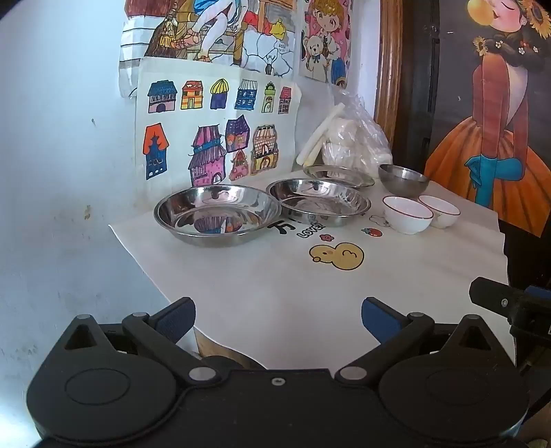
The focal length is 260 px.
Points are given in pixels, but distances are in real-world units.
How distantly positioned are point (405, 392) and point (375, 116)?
33.77 inches

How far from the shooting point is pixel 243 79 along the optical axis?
396 mm

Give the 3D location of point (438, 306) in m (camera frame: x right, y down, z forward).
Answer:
(0.168, 0.072, 0.225)

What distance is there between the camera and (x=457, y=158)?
2.552ft

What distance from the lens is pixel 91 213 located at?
0.946 feet

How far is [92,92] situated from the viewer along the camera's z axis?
224 millimetres

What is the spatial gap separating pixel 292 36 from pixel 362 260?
490mm

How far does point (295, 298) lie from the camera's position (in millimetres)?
230

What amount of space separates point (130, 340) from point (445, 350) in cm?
10.6

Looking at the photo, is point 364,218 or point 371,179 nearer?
point 364,218

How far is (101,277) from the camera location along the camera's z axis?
330 mm

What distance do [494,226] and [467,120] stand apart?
0.53m

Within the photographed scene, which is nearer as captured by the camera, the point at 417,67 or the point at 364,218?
the point at 364,218

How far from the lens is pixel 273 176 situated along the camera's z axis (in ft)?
1.81

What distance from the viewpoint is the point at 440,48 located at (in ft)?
2.07

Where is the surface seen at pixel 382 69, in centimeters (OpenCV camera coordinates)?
(33.4, -53.5, 64.4)

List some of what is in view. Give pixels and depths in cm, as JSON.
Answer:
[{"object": "deep steel bowl", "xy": [403, 179], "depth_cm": 49.9}]

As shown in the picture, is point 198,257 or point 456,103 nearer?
point 198,257
